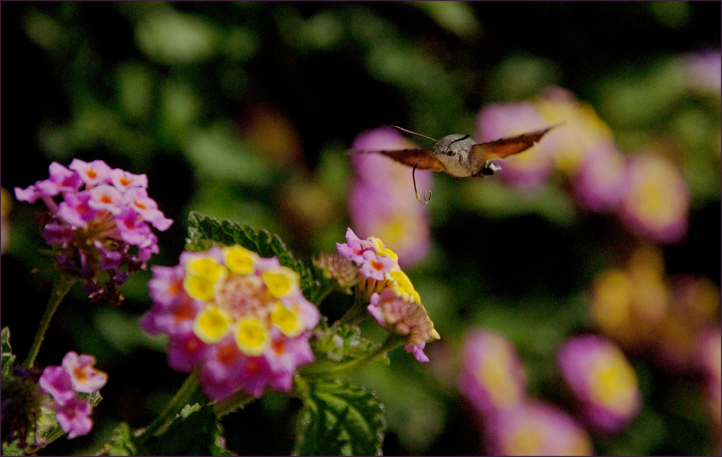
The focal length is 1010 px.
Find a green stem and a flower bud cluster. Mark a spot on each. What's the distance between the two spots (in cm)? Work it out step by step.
Green stem: pixel (355, 362), depth ≈ 19.0 cm
Flower bud cluster: pixel (232, 320), depth ≈ 17.1 cm
Difference across the image ≈ 2.3 cm
Depth difference = 19.0 − 17.1 = 1.9 cm
Total distance = √(difference across the image² + depth difference²) = √(2.3² + 1.9²) = 3.0 cm
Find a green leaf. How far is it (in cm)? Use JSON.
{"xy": [252, 241], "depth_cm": 20.1}
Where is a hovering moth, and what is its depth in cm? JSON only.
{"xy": [461, 154], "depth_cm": 22.9}
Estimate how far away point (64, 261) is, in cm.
18.9
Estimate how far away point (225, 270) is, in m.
0.175
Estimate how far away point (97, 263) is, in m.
0.193
